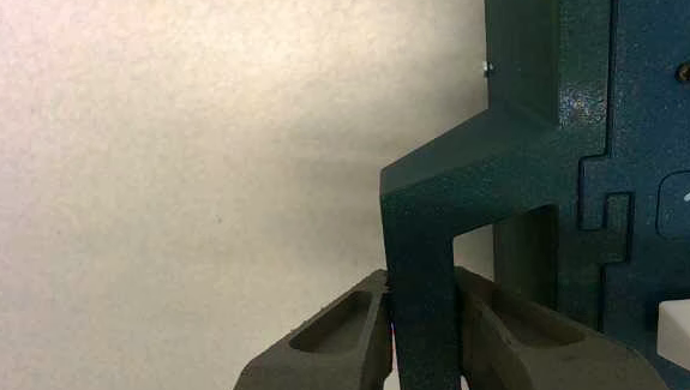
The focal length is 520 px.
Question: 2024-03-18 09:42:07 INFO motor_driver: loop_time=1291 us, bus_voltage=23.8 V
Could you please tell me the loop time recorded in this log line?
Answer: 1291 us

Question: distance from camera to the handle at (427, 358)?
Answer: 4.5 in

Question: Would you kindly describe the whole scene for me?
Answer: Two dark gripper fingers reach in from the bottom edge, on either side of the handle of a dark blue-green object. The body of that object runs along the right side, with a pale piece at its edge. The rest of the view is a plain, light beige surface.

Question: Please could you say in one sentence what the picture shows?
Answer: The picture shows a gripper closed around the angular handle of a dark teal object, against a pale surface.

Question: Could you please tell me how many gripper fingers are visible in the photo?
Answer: Two gripper fingers

